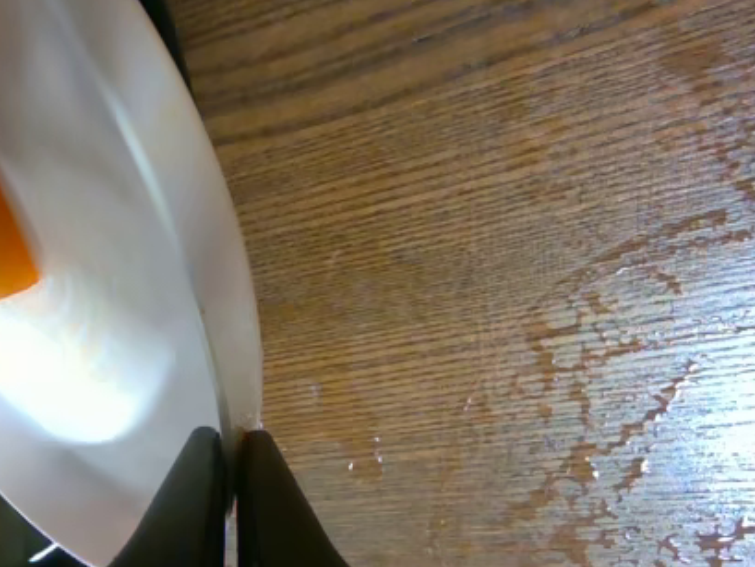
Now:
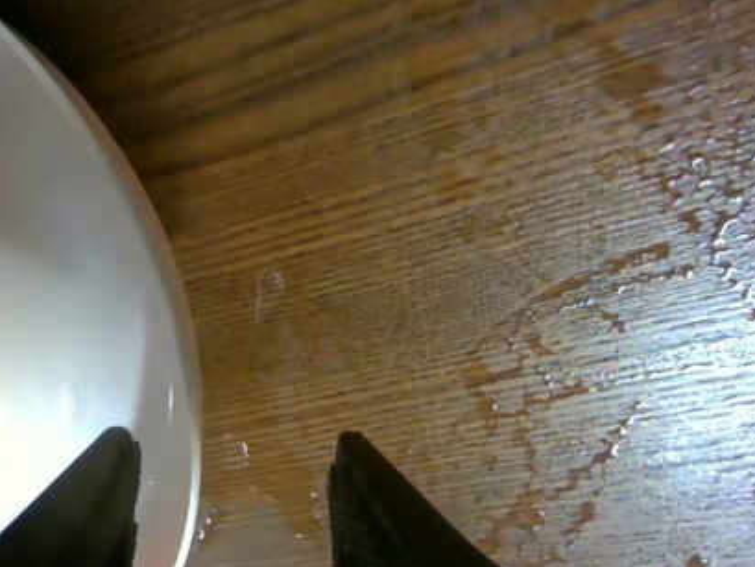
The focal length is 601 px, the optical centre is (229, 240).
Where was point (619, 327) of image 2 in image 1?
[675, 289]
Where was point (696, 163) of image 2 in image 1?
[753, 135]
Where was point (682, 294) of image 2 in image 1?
[737, 258]
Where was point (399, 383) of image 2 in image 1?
[463, 335]
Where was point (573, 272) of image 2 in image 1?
[631, 235]
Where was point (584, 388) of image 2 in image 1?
[639, 346]
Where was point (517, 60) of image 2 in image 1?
[586, 39]
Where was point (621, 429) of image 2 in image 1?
[674, 387]
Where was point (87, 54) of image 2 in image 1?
[199, 30]
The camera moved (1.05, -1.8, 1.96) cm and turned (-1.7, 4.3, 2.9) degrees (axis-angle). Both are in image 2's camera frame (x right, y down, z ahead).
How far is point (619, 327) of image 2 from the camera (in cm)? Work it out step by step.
Match in image 1: (675, 289)
Lens distortion: small
Corrected for the turn = (675, 289) rotated by (1.7, -4.3, -2.9) degrees = (609, 249)
Shift in y = 249 - 327 = -78 px
Pixels from centre = 249 - 240 = 9 px
Depth = (focal length * move down - pixels from centre * move ahead) / shift = (601 * (-1.8) - 9 * 1.96) / (-78) = (-1081.8 - 17.64) / (-78) = -1099.44 / (-78) = 14.1 cm
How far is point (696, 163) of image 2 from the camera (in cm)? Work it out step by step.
Match in image 1: (753, 135)
Lens distortion: too large to triangulate
Estimated depth: about 12.5 cm
